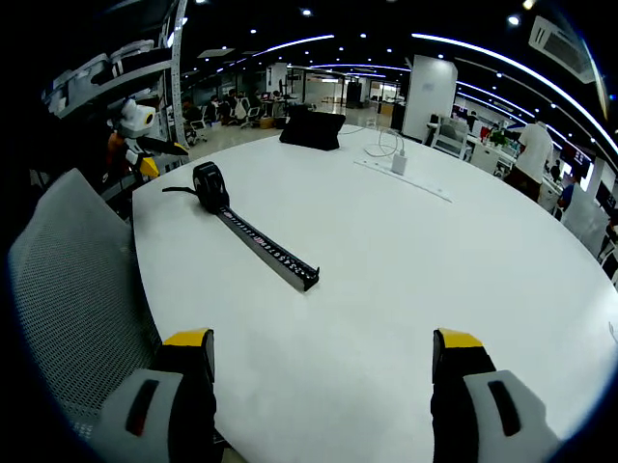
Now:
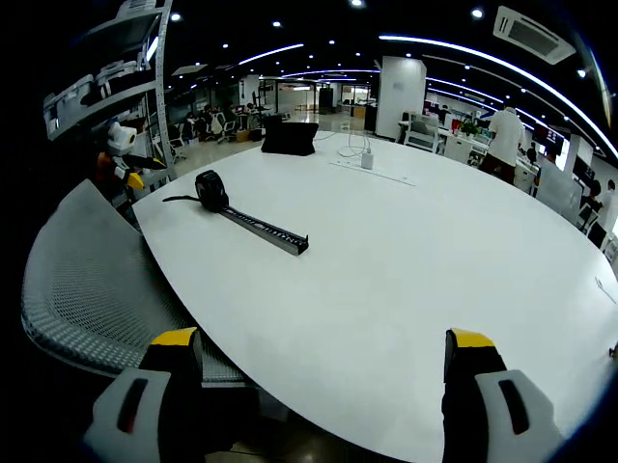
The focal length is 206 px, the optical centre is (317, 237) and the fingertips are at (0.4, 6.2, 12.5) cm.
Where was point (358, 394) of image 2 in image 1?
out of view
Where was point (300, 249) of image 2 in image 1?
[307, 284]
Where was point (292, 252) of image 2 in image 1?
[297, 287]
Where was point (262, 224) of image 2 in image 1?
[263, 239]
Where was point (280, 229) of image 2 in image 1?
[284, 250]
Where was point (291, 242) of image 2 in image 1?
[296, 273]
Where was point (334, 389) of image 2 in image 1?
out of view
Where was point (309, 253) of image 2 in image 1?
[318, 288]
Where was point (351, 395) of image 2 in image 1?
out of view
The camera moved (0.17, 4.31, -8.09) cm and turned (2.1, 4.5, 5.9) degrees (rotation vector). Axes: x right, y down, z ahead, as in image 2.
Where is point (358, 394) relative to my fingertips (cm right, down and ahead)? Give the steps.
Match in image 1: out of view, so can't triangulate
Estimated depth ~ 15.5 cm
Right of the camera ~ 4.1 cm
Down from the camera ~ 15.4 cm
Offset = (right, down, depth) - fingertips = (4.1, 15.4, 15.5) - (0.4, 6.2, 12.5) = (3.7, 9.2, 3.0) cm
Would the fingertips close on that exact spot? no
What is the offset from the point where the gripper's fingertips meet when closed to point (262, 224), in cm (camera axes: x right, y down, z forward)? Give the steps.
Match in image 1: (263, 239)
Lens distortion: small
Without the rotation = (263, 239) rotated by (-2.1, -4.5, -5.9) degrees = (246, 253)
Disparity in y = 253 - 224 = 29 px
Pixels from centre = 253 - 237 = 16 px
Depth = (focal length * move down - pixels from centre * move ahead) / disparity = (206 * 4.31 - 16 * (-8.09)) / 29 = (887.86 - (-129.44)) / 29 = 1017.3 / 29 = 35.1 cm
Right of the camera ~ -9.7 cm
Down from the camera ~ -2.3 cm
Offset = (right, down, depth) - fingertips = (-9.7, -2.3, 35.1) - (0.4, 6.2, 12.5) = (-10.1, -8.5, 22.6) cm
Would the fingertips close on that exact spot? no
